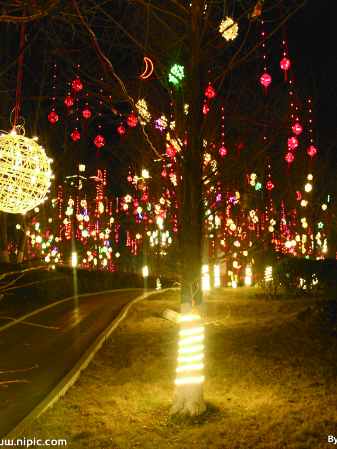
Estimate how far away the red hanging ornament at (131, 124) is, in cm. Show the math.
Opposite edges: (133, 114), (128, 135)
Real size ≈ 34.1 cm
Size in pixels = sqrt((133 - 128)^2 + (135 - 114)^2) = 22 px
Focal length ≈ 460 px
Distance from the camera = focal length * real size / size in pixels = 460 * 34.1 / 22 = 713.0 cm
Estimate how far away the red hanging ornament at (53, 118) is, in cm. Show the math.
Opposite edges: (53, 109), (51, 130)
Real size ≈ 34.9 cm
Size in pixels = sqrt((53 - 51)^2 + (130 - 109)^2) = 21 px
Distance from the camera = focal length * real size / size in pixels = 460 * 34.9 / 21 = 764.5 cm
